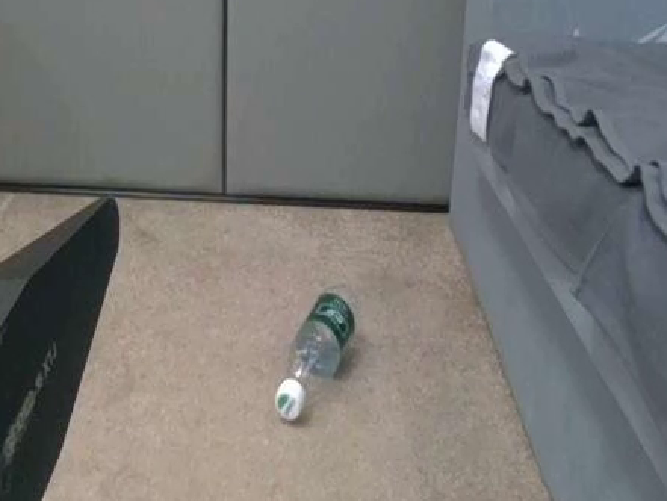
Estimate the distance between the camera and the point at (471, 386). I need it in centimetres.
Estimated at 92.2 cm.
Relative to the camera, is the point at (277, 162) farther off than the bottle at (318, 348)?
yes
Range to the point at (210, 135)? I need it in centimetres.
Close to 120.5 cm.
